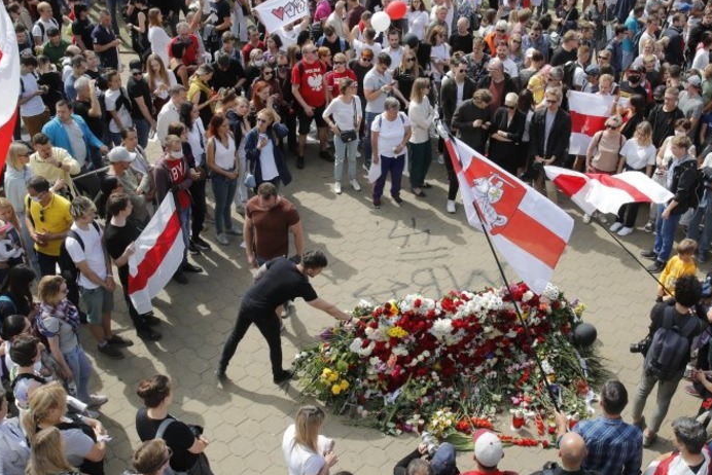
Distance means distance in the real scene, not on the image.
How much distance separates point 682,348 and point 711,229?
403 cm

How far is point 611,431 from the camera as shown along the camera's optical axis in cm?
561

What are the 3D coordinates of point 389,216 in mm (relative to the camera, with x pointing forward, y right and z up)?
(11302, 467, 289)

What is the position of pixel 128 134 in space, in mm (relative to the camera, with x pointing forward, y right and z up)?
(9403, -2542, 1157)

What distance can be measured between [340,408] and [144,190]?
3.34 m

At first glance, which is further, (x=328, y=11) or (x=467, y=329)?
(x=328, y=11)

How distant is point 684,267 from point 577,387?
158 centimetres

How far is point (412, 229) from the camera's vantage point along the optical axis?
432 inches

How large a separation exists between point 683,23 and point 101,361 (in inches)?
466

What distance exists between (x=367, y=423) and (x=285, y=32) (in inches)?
286

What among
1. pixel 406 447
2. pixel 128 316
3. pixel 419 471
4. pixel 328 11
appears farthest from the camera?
pixel 328 11

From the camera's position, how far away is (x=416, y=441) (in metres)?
7.51

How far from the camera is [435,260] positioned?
33.7 feet

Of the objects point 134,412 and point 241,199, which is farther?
point 241,199

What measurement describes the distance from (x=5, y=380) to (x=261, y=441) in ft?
7.30

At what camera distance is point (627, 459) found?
5673mm

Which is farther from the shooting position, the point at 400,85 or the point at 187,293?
the point at 400,85

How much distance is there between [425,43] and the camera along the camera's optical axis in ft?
44.8

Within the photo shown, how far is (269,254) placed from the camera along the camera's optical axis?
28.8ft

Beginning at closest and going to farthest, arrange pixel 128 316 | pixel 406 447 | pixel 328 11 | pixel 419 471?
pixel 419 471 → pixel 406 447 → pixel 128 316 → pixel 328 11

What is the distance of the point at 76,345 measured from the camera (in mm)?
7497

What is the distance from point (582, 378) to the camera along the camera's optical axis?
8.07 m

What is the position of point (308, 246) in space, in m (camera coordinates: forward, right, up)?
(10.54, -0.60, -0.11)
